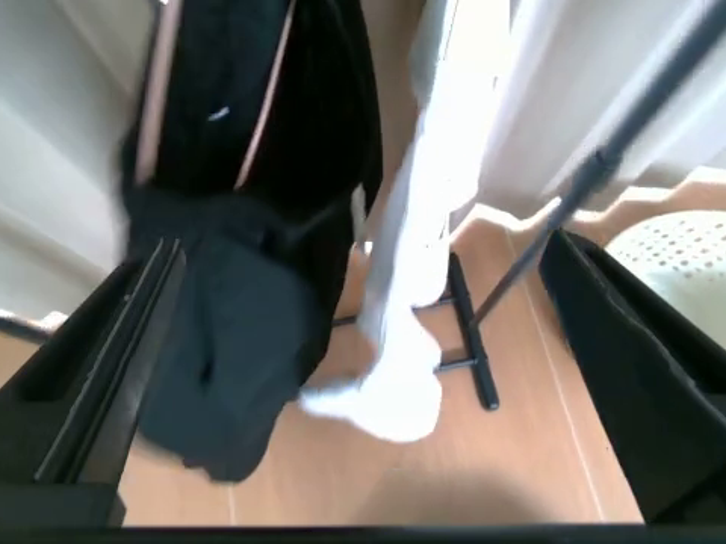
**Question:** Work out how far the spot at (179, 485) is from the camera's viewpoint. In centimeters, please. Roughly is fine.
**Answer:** 121 centimeters.

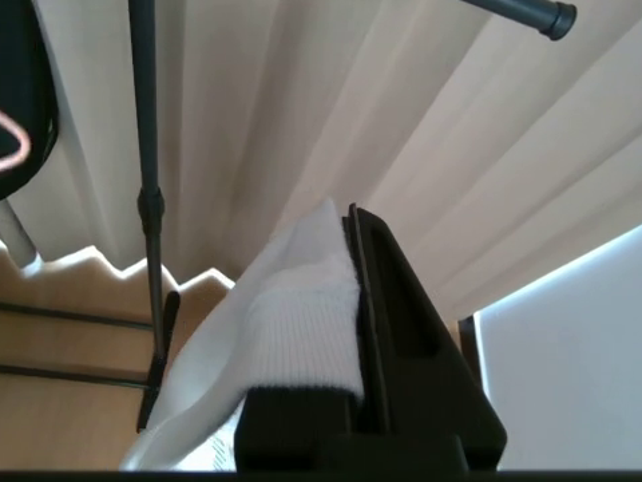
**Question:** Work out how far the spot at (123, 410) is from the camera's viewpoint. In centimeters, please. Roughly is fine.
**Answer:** 112 centimeters.

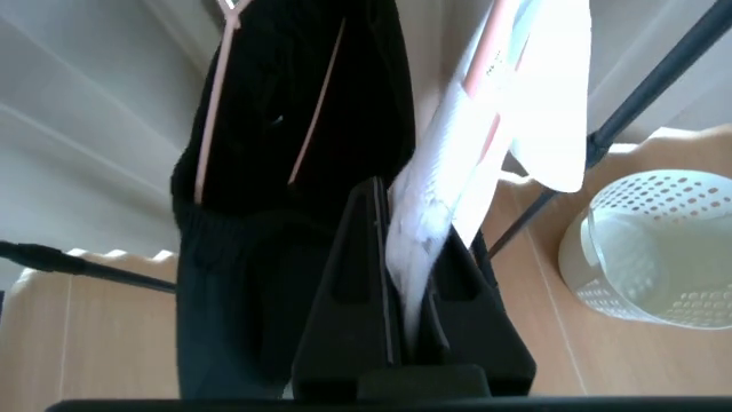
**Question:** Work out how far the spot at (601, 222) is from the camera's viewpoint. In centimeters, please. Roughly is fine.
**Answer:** 114 centimeters.

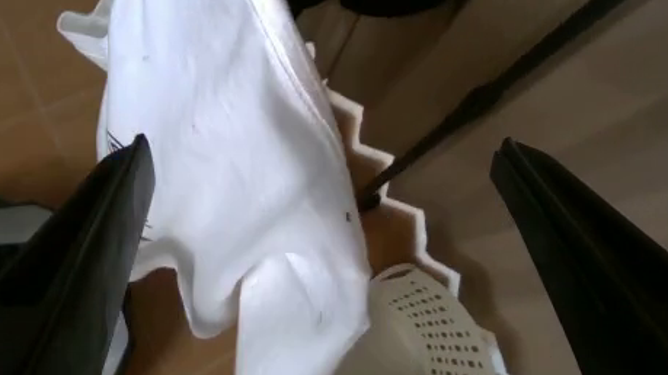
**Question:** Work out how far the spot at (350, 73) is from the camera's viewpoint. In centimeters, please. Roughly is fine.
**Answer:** 137 centimeters.

